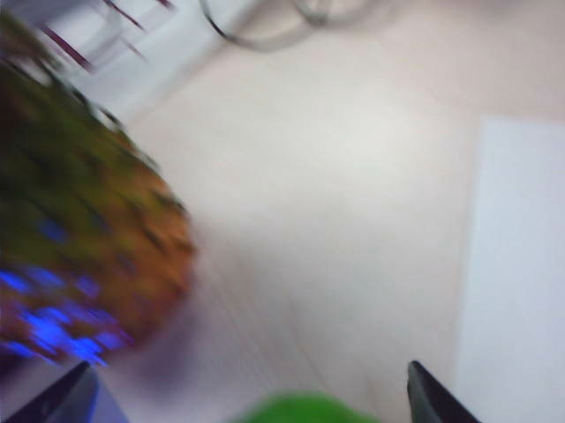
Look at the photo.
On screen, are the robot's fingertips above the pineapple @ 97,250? No.
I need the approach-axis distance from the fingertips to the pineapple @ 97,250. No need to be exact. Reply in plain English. About 2 inches, forward only.
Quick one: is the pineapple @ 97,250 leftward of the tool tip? Yes
